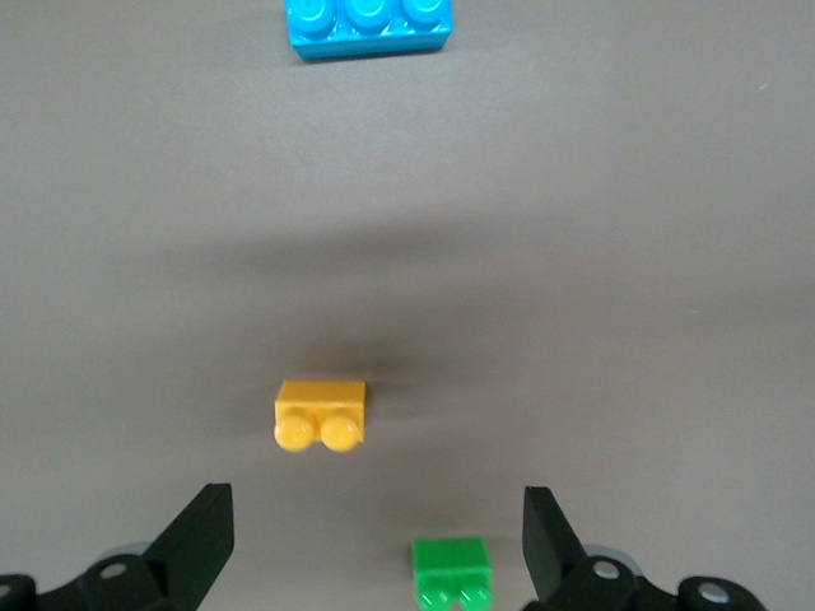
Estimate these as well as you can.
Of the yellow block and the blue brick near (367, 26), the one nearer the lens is the blue brick.
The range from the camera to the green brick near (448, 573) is 402 millimeters.
